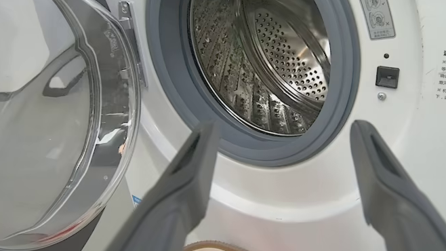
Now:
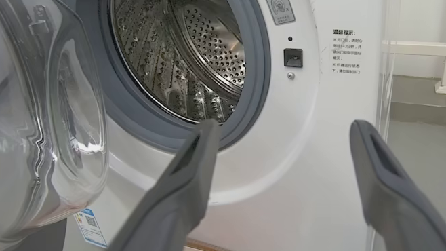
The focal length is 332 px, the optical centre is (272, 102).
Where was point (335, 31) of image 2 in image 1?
[445, 52]
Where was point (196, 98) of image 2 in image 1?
[260, 103]
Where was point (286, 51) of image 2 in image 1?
[380, 69]
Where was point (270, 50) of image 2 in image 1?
[361, 66]
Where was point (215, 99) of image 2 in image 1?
[278, 105]
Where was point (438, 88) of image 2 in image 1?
out of view
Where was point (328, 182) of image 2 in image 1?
hidden
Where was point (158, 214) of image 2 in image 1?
on the gripper
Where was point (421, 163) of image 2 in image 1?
out of view
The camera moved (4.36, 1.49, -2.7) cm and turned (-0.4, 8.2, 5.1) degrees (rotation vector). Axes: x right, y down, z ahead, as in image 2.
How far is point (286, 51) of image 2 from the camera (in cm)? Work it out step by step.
Match in image 1: (380, 69)
Lens distortion: small
Without the rotation = (380, 69) rotated by (0.4, -8.2, -5.1) degrees = (326, 61)
Shift in x = 326 − 286 = 40 px
Pixels from centre = 326 − 272 = 54 px
Depth = (focal length × move right − pixels from centre × move ahead) / shift = (332 × 4.36 − 54 × (-2.7)) / 40 = (1447.52 − (-145.8)) / 40 = 1593.32 / 40 = 39.8 cm
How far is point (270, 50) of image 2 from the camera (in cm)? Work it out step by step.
Match in image 1: (361, 66)
Lens distortion: small
Without the rotation = (361, 66) rotated by (0.4, -8.2, -5.1) degrees = (308, 59)
Shift in x = 308 − 270 = 38 px
Pixels from centre = 308 − 272 = 36 px
Depth = (focal length × move right − pixels from centre × move ahead) / shift = (332 × 4.36 − 36 × (-2.7)) / 38 = (1447.52 − (-97.2)) / 38 = 1544.72 / 38 = 40.7 cm
